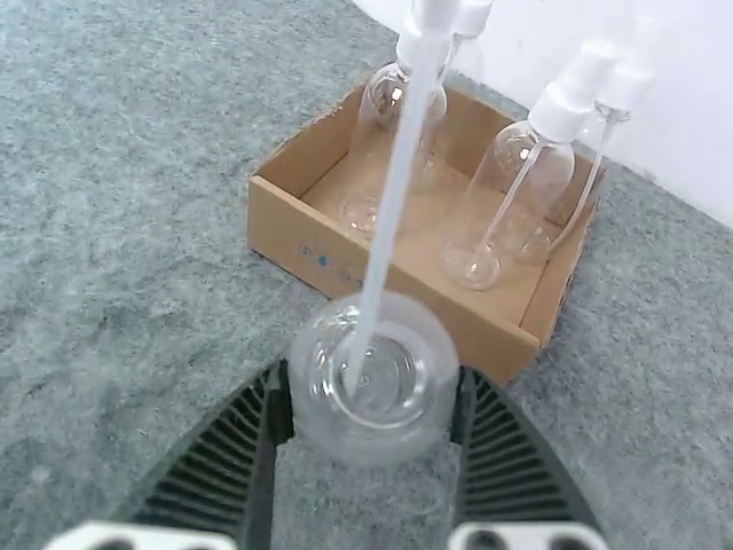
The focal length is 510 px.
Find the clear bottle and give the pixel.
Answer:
(395, 417)

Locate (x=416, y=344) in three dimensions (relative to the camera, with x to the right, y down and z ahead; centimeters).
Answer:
(1.0, 1.7, 12.8)

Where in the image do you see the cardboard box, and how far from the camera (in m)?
(299, 248), 0.260 m

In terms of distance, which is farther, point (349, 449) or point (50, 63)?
point (50, 63)

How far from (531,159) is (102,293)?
214 millimetres

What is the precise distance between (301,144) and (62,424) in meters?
0.17

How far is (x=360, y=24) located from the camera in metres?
0.46

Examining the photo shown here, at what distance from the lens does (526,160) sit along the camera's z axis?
0.25 m

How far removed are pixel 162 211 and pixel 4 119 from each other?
0.364ft

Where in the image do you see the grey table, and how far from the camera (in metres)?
(127,172), 0.295 metres

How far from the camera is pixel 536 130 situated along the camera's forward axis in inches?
9.13

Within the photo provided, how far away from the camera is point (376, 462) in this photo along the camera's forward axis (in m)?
0.12

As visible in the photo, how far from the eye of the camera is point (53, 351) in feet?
0.74

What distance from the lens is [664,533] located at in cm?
24.2

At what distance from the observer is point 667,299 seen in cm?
33.6

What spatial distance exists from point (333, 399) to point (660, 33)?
22.4 cm

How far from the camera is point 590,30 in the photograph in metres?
0.39

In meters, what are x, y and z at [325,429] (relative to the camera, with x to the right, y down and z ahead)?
(-0.012, 0.036, 0.122)

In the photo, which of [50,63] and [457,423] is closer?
[457,423]

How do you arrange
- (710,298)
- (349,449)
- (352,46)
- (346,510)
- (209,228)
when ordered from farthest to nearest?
(352,46) → (710,298) → (209,228) → (346,510) → (349,449)
